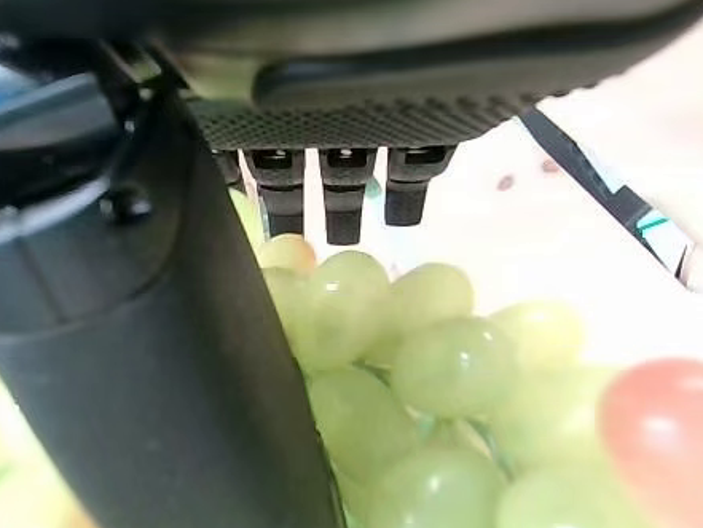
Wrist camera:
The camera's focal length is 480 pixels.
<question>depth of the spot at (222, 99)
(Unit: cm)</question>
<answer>6.6 centimetres</answer>
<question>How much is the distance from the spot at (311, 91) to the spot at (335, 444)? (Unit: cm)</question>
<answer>7.0 centimetres</answer>
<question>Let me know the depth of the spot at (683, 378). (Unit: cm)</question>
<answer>12.3 centimetres</answer>
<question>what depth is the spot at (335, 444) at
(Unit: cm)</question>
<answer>9.9 centimetres</answer>
